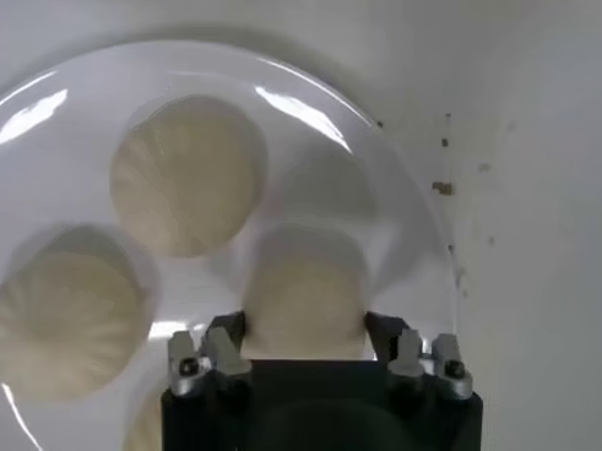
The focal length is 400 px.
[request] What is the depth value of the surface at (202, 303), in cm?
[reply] The camera is 25.4cm from the surface at (202, 303).
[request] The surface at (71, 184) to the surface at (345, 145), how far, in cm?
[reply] I'd say 17.0cm.
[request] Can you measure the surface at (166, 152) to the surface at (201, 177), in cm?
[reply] Looks like 3.1cm.
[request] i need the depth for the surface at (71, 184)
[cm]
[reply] Approximately 23.5cm.
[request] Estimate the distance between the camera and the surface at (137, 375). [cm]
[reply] It's roughly 25.3cm from the lens.
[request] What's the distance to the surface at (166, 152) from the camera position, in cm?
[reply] Its depth is about 24.7cm.
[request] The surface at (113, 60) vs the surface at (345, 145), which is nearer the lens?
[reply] The surface at (113, 60).
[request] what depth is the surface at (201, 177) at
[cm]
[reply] Around 23.8cm.
